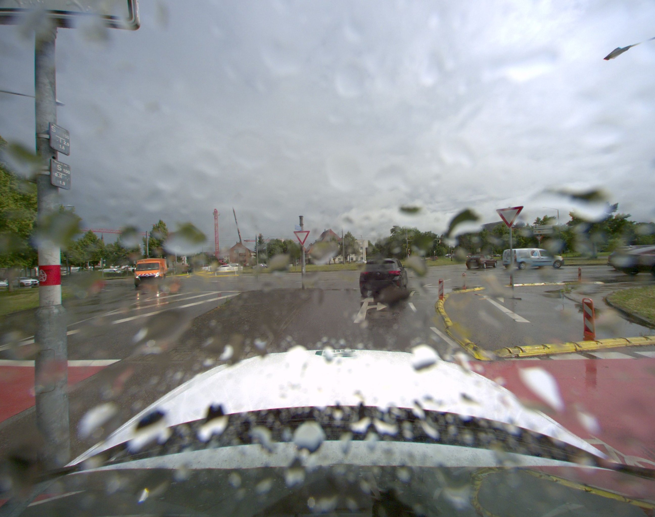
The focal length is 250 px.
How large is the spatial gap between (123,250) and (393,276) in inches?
3245

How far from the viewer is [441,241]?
6964 centimetres

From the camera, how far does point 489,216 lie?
359 inches

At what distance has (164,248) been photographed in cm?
6650

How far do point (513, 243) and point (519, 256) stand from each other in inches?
1842

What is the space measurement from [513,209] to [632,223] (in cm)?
5189

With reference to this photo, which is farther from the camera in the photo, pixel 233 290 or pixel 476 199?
pixel 233 290

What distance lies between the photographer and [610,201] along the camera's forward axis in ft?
131

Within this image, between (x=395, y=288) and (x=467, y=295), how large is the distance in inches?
98.9

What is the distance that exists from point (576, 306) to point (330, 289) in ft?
31.7

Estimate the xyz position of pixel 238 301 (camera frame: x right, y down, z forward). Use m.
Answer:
(-3.49, 1.63, 9.11)

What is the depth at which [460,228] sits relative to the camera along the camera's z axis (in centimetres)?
959

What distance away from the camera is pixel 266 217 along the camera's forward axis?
11.7m

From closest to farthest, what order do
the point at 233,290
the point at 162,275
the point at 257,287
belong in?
1. the point at 257,287
2. the point at 233,290
3. the point at 162,275

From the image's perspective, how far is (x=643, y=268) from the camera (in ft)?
42.1

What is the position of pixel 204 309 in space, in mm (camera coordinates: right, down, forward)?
(-4563, 1840, 8768)

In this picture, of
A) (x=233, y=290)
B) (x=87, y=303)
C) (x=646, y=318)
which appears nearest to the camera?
(x=87, y=303)

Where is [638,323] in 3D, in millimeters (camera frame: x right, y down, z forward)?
(6309, 1351, 5047)

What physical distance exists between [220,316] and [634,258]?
801 inches

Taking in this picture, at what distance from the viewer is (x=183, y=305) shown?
33.2 ft

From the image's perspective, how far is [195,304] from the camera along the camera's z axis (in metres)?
10.1

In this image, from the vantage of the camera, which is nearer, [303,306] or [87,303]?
[87,303]

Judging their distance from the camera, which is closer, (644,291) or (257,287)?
(644,291)
